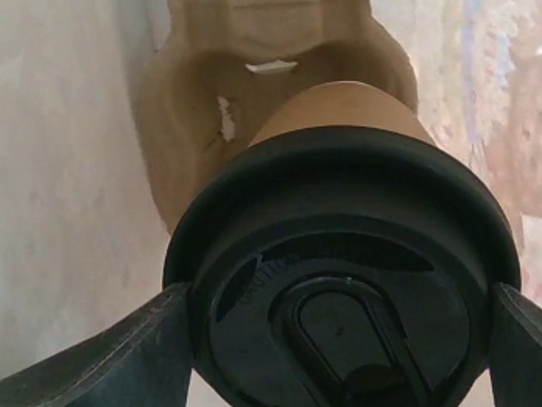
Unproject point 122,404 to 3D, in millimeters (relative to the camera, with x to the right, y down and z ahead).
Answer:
(-24, 32, 101)

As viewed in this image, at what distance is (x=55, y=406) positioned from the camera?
3.16 inches

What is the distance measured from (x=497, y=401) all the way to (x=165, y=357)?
0.072 m

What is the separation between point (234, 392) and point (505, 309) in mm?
68

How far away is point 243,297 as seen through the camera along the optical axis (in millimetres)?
138

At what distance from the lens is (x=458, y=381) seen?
14.0cm

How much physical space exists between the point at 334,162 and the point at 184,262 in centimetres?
4.3

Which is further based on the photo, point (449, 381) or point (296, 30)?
point (296, 30)

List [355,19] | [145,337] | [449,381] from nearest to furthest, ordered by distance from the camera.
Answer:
[145,337] → [449,381] → [355,19]

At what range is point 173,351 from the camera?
12.8 cm

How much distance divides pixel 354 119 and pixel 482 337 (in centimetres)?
6.4

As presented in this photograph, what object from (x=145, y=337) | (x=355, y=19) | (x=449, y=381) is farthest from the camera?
(x=355, y=19)

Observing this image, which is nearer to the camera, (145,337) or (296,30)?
(145,337)

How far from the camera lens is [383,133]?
131 mm

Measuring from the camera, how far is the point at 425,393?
0.467 feet

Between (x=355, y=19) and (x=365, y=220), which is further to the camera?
(x=355, y=19)

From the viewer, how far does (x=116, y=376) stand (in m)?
0.098

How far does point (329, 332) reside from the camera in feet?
0.466

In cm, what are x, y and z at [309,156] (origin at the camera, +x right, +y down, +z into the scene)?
(0.8, -1.0, 13.3)

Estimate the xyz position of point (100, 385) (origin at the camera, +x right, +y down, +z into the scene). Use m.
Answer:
(-0.025, 0.027, 0.092)

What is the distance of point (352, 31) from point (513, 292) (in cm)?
10.6

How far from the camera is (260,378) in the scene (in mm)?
149

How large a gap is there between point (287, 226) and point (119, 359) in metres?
0.043
